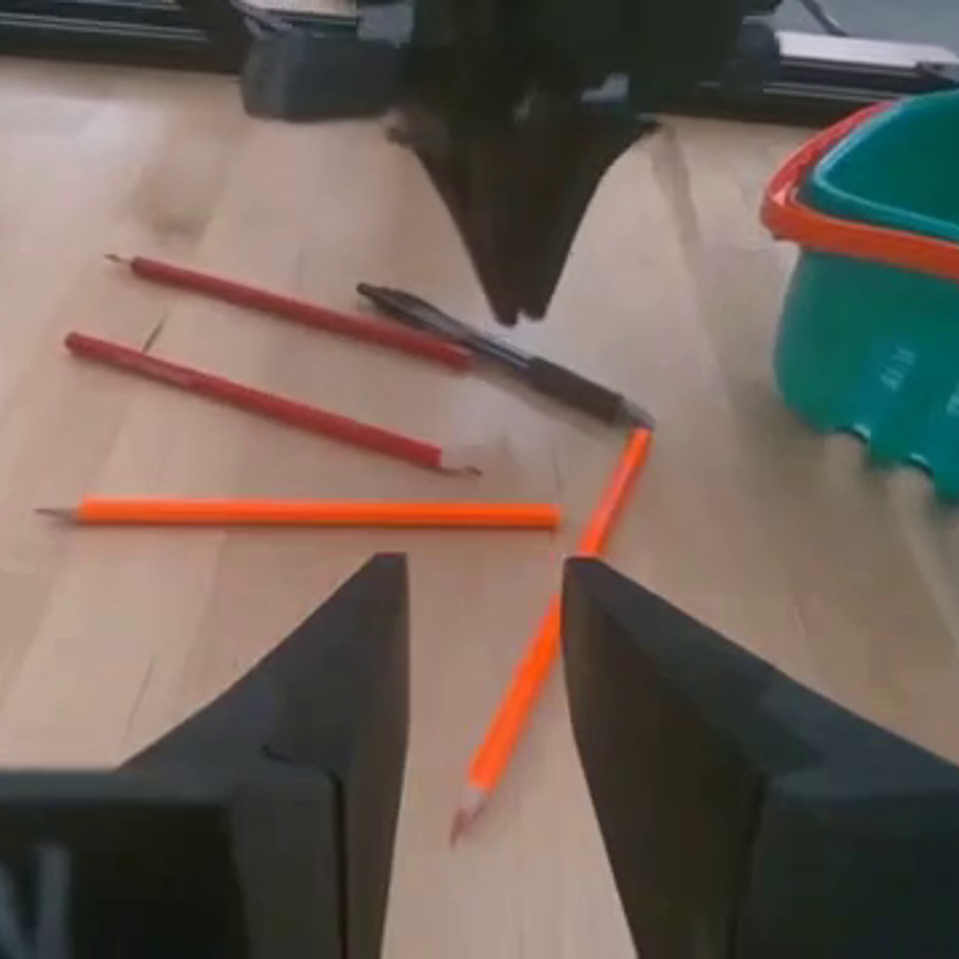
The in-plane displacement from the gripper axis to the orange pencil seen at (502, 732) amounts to 17 mm to the right and 94 mm down.
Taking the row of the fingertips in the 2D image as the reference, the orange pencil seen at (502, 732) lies below it.
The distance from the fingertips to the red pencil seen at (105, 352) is 277 mm.
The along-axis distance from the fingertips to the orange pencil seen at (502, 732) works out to 103 mm.
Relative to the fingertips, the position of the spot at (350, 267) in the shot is higher.
